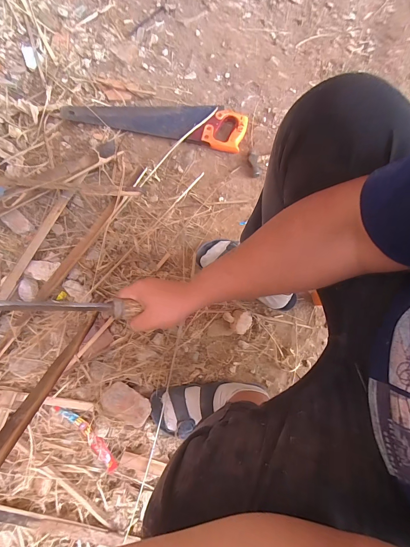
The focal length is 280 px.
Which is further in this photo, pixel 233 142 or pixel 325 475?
pixel 233 142

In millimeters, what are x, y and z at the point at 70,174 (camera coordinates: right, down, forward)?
(-355, -257, 715)

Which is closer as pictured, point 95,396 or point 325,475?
point 325,475

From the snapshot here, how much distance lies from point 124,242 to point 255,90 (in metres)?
0.63

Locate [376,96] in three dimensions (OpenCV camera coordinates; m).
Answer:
(0.203, -0.211, 0.345)

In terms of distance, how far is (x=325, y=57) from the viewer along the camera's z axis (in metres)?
0.93

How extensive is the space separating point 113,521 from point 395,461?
1.921ft

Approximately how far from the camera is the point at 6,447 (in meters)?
0.24

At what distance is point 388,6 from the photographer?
105.6 centimetres

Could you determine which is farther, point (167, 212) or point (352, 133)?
point (167, 212)

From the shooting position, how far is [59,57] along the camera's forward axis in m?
0.87

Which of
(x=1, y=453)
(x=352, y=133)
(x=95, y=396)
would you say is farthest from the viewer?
(x=95, y=396)

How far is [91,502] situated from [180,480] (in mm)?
472

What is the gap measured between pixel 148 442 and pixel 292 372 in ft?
1.23

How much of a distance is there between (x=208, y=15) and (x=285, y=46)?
28.5 cm

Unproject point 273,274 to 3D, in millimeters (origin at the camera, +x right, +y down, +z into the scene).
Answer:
(81, 2, 339)

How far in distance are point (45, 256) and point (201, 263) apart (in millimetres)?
392

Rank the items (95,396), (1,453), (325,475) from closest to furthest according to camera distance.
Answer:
(1,453)
(325,475)
(95,396)

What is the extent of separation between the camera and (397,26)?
3.349ft

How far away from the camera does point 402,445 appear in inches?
9.39

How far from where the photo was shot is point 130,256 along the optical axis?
27.44 inches

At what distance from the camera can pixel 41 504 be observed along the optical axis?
54.4cm

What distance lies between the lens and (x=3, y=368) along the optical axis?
60.1 centimetres
